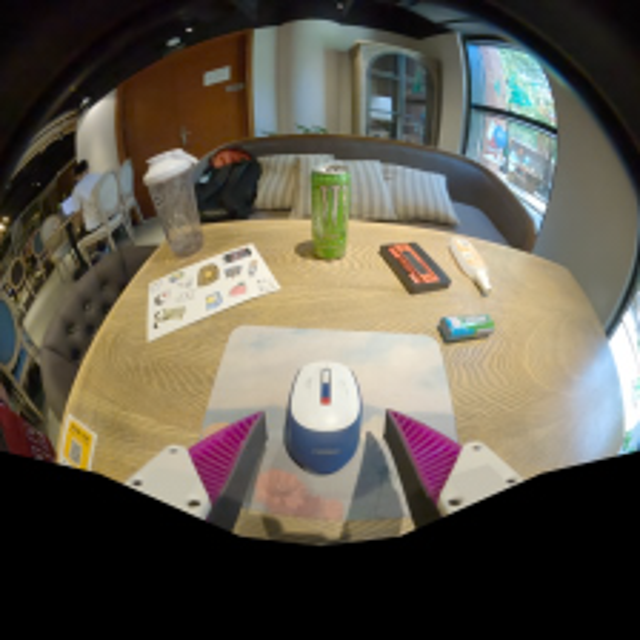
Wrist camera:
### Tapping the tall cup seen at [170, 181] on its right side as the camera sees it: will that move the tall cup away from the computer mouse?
Yes.

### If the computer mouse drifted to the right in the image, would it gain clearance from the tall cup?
Yes.

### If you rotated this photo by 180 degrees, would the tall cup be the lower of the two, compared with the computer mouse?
Yes.

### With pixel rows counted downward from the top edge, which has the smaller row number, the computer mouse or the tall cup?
The tall cup.

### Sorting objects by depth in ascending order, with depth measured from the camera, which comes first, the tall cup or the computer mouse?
The computer mouse.

